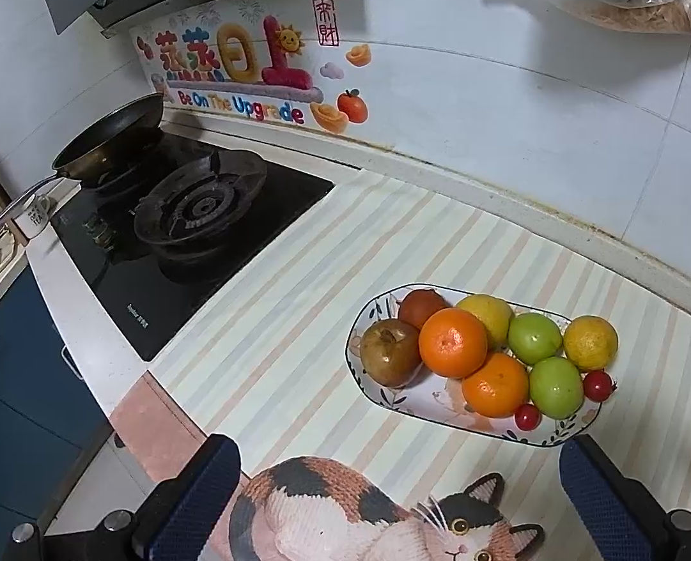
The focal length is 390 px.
Compute the depth of the point at (297, 89) in camera coordinates. Tell me briefly.
Answer:
64 cm or so.
ok so the point at (329, 459) and the point at (349, 531), which one is further away from the camera in this shot
Tell me briefly.
Answer:
The point at (329, 459) lies farther out.
what depth is the point at (496, 82) at
Tell me briefly.
Answer:
Around 41 cm.
Tell me the distance from the viewpoint to the point at (126, 56). Tell me briefly.
Answer:
It's 89 cm away.
Need depth of the point at (414, 397) from the camera. Tell me briefly.
Answer:
I'd estimate 38 cm.
How far is the point at (126, 56) located from the point at (482, 430)? Tell me briefly.
Answer:
~126 cm
In the actual world, the point at (496, 82) is how far from the point at (349, 531)? Tell me briefly.
Answer:
I get 51 cm.
The point at (482, 430) is how far from the camera? Tell me briefly.
Answer:
That's 33 cm.
